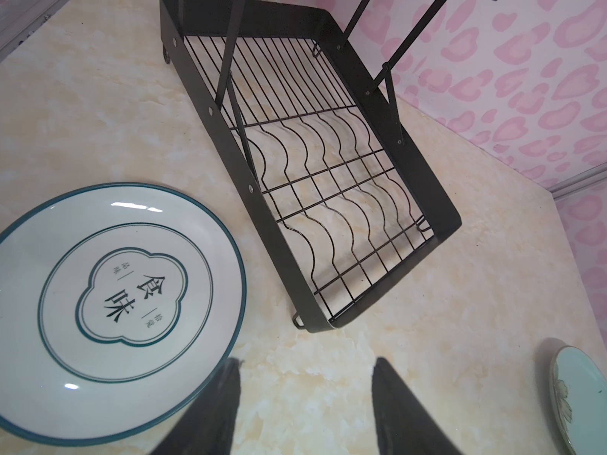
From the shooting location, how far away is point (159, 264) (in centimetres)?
25.1

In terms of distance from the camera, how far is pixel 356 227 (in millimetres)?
378

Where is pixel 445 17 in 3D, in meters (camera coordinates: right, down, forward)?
(0.265, -0.368, 0.474)

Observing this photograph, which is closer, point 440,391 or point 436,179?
point 440,391

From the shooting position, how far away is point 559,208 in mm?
758

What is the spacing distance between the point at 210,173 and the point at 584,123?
84.0cm

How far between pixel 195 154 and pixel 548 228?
0.840 metres

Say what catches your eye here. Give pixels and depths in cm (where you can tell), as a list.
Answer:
- black wire dish rack [343, 189]
- pale blue-green plate [588, 402]: 45.0 cm
- white teal-rimmed plate [99, 311]: 22.0 cm

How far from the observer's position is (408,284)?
1.257ft

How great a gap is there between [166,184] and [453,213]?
397 mm

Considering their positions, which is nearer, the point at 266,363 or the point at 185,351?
the point at 185,351

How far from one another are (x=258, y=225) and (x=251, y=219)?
0.59 inches

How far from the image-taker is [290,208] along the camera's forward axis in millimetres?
344

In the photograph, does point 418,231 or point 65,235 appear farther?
point 418,231

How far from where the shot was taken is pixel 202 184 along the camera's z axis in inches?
12.02

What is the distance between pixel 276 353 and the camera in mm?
272

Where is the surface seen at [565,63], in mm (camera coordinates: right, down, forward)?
(521, -306, 505)

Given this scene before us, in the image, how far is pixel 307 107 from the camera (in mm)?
421
